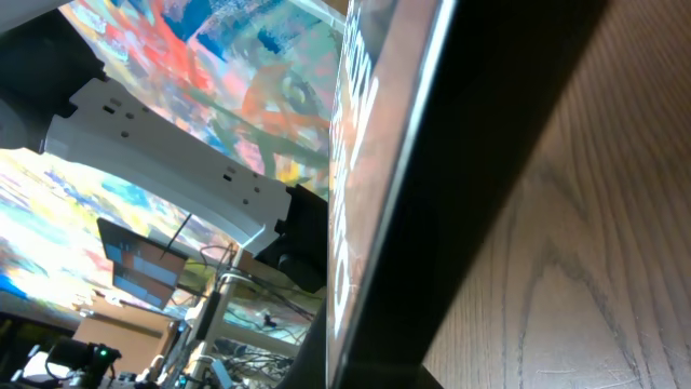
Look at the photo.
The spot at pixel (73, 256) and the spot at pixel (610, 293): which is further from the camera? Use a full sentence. Checking the spot at pixel (73, 256) against the spot at pixel (610, 293), the farther from the camera turns out to be the spot at pixel (73, 256).
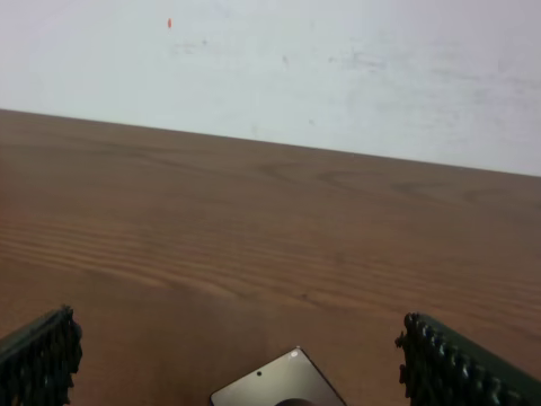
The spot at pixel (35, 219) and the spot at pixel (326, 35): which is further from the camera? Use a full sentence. Checking the spot at pixel (35, 219) against the spot at pixel (326, 35), the farther from the camera turns out to be the spot at pixel (326, 35).
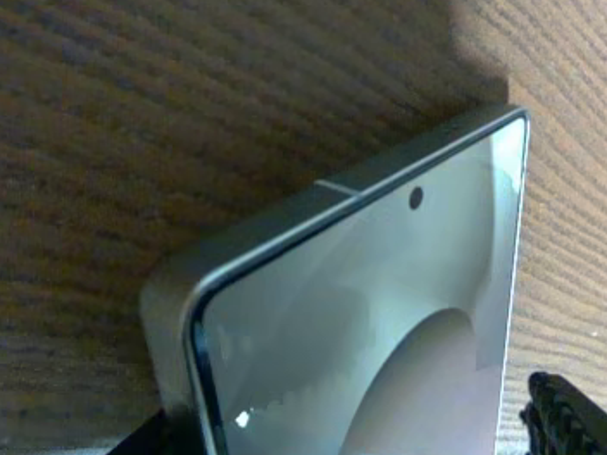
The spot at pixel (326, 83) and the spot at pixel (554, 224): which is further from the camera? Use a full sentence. Checking the spot at pixel (326, 83) against the spot at pixel (554, 224), the farther from the camera turns out to be the spot at pixel (554, 224).
